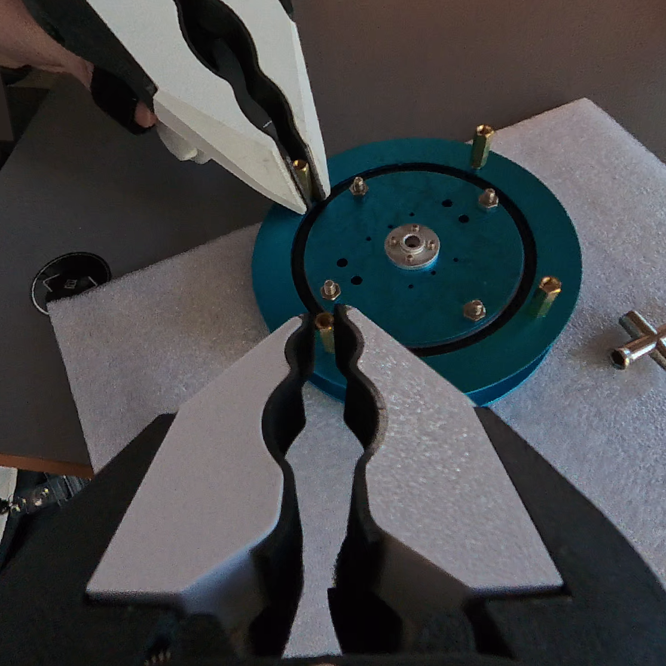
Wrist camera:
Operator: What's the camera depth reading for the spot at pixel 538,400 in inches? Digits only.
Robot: 7.0
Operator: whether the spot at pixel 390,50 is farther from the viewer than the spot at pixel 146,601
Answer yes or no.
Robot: yes
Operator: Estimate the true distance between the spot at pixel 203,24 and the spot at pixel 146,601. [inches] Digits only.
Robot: 7.9
